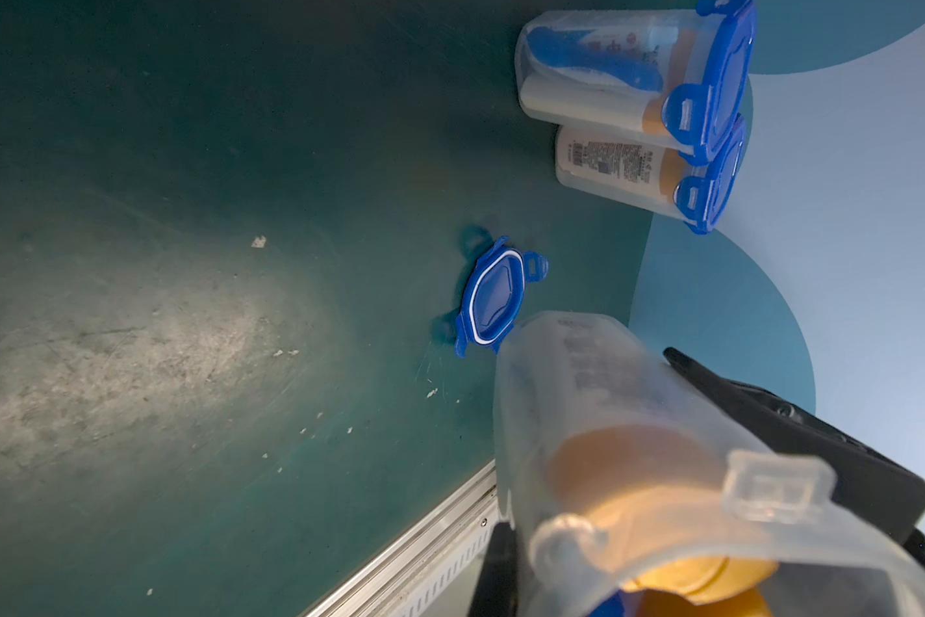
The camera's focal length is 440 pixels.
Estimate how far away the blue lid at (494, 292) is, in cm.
36.3
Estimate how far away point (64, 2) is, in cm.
13.5
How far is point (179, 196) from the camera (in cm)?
17.5
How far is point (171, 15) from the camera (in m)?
0.156
